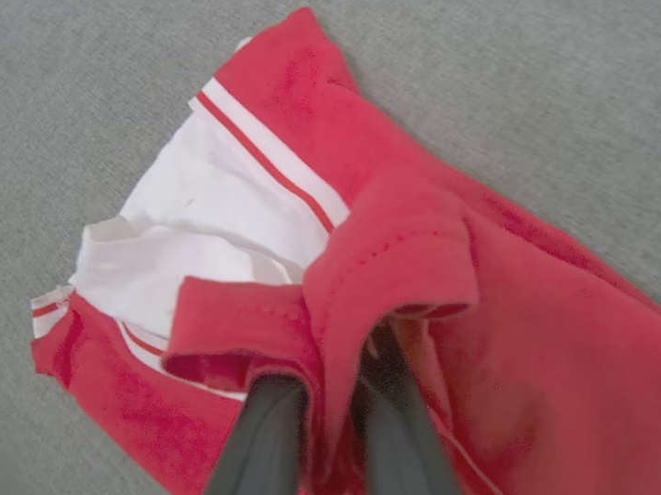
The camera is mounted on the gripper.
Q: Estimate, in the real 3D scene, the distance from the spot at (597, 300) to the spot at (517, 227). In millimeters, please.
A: 35 mm.
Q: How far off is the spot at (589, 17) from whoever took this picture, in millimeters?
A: 181 mm.
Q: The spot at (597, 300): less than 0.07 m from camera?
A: Nope.
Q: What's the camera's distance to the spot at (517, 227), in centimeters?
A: 16.2 cm.
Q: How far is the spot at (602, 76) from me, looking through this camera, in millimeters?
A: 173 mm.
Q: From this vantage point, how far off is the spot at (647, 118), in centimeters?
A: 16.6 cm.
